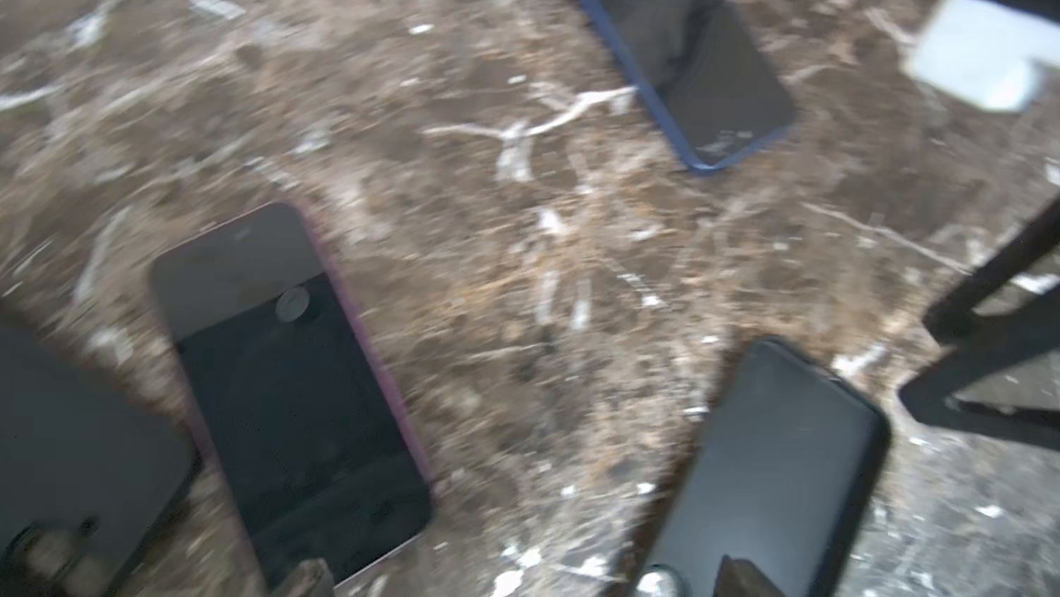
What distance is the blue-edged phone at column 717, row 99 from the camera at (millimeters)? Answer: I'd estimate 245 millimeters.
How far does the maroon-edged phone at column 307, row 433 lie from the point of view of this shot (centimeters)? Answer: Approximately 19.0 centimeters.
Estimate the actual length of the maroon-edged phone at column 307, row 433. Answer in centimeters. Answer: It's about 14.6 centimeters long.
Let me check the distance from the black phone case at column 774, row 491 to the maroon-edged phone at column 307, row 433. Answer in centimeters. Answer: It's about 19.8 centimeters.
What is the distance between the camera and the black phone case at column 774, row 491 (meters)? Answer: 0.207 meters.
